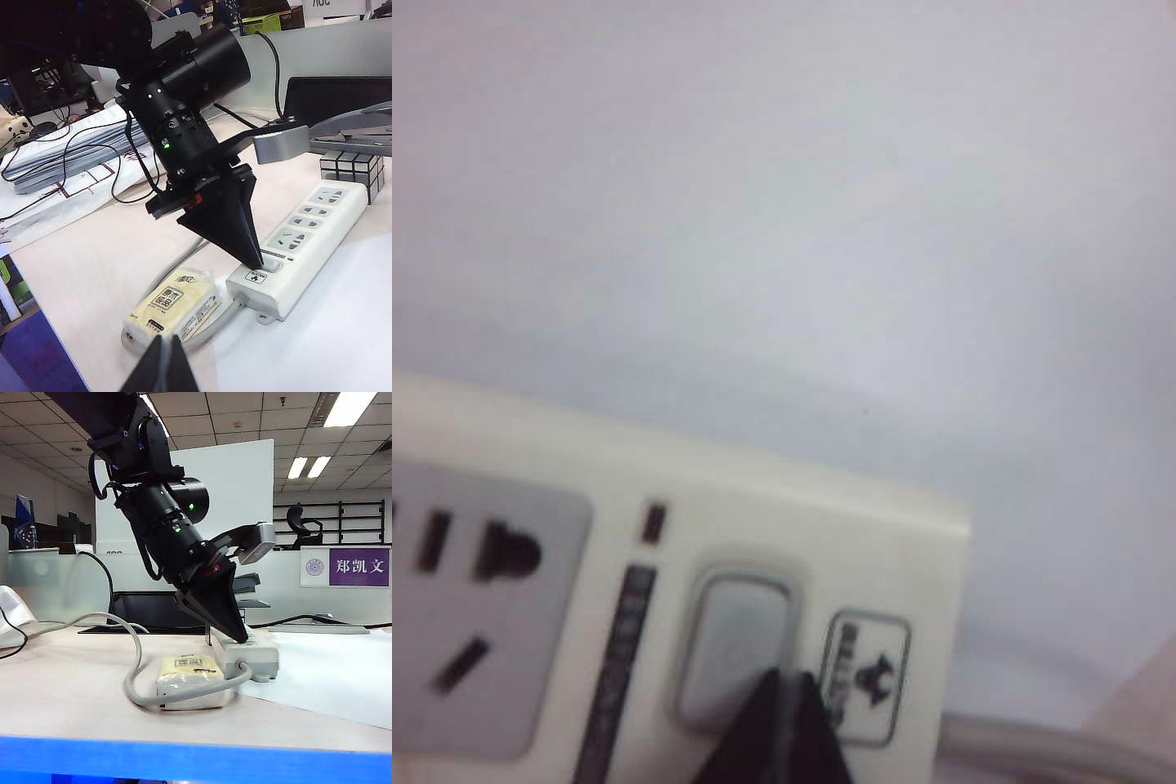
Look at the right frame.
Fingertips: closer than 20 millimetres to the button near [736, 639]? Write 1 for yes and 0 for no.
1
